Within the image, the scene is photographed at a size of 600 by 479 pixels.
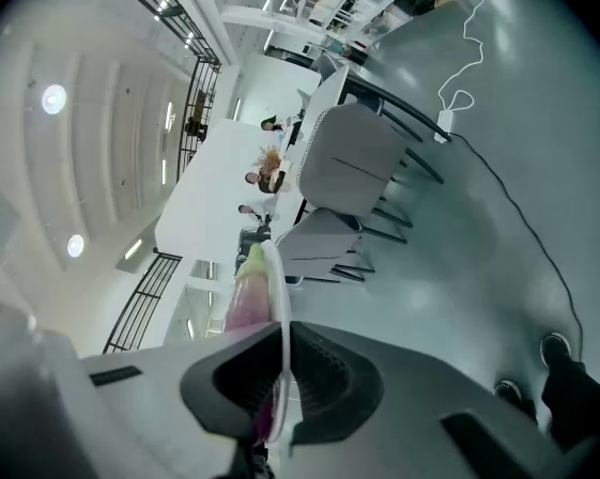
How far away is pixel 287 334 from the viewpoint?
95 millimetres

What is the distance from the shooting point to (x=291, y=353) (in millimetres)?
94

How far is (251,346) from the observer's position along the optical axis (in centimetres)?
7.2

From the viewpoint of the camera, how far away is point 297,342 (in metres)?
0.092

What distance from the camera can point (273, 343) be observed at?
0.294 feet

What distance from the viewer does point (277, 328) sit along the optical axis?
9.3cm

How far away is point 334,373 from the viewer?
0.064 meters

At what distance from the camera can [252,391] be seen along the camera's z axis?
0.070m

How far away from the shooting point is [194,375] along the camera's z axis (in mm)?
46
